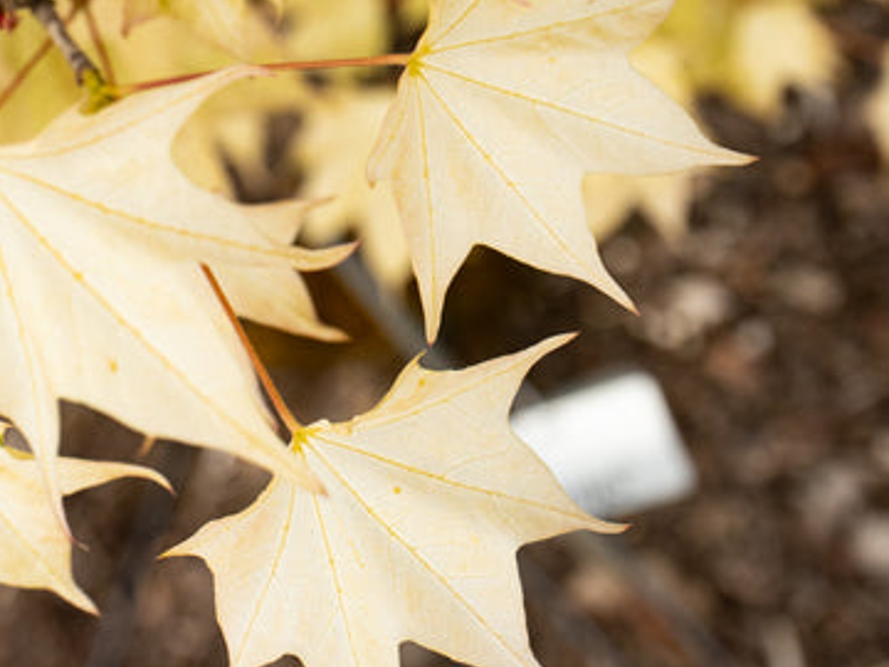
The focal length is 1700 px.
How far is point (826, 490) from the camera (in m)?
0.604
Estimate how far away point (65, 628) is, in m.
0.625
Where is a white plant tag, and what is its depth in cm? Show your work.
Position in the image: (611, 443)
Edges: (522, 406), (695, 480)
Size in pixels = √((695 − 522)² + (480 − 406)²) = 188 px
Real size ≈ 5.2 cm
Distance = focal length × real size / size in pixels = 1700 × 5.2 / 188 = 47.0 cm
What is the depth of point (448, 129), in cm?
26.4
